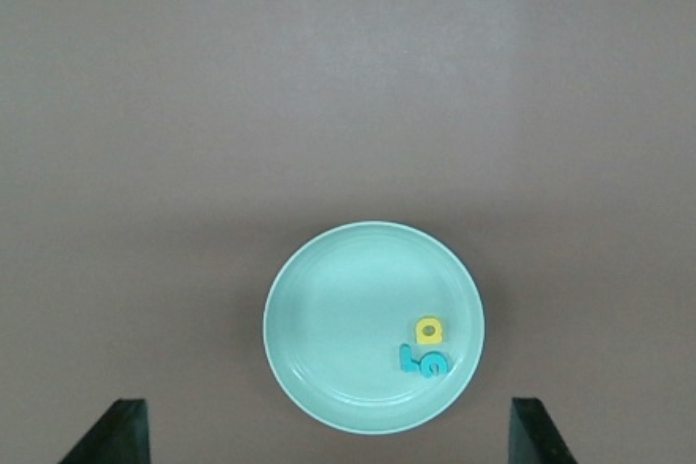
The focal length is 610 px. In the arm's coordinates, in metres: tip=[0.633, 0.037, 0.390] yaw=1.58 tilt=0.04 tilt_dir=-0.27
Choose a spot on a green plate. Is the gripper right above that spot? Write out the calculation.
Green plate: pixel (349, 300)
Spot straight below the gripper: (363, 191)
Offset right in the image ≈ -0.015 m
Offset up in the image ≈ -0.100 m
Image right, in the arm's axes = (cos(yaw), sin(yaw)) = (cos(1.58), sin(1.58)) = (-0.009, 1.000)
Image up, in the arm's axes = (-sin(yaw), cos(yaw)) = (-1.000, -0.009)
Move = offset right * image right + offset up * image up = -0.015 * (-0.009, 1.000) + (-0.100) * (-1.000, -0.009) = (0.100, -0.014) m
Target = tip + move = (0.633, 0.037) + (0.100, -0.014) = (0.733, 0.023) m
Distance to move = sqrt(0.100^2 + (-0.014)^2) = 0.101 m
Lined up (within 0.02 m)? 0.101 >= 0.02, so no
